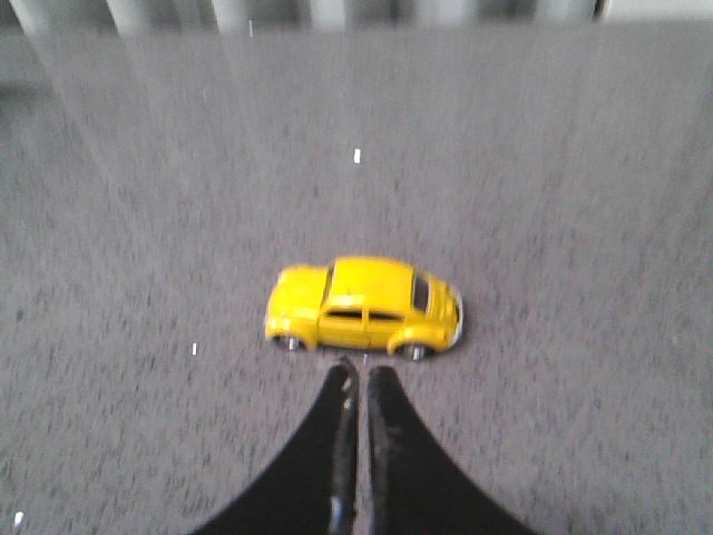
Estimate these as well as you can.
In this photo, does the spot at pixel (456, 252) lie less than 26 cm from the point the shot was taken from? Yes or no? No.
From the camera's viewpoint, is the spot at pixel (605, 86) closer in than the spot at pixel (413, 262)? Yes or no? No.
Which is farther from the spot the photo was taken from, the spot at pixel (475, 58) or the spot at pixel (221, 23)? The spot at pixel (221, 23).
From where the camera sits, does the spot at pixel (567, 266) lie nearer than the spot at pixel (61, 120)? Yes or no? Yes.
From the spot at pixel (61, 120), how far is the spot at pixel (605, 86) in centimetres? 48 cm.
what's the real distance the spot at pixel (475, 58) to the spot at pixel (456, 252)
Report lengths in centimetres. 25 cm.
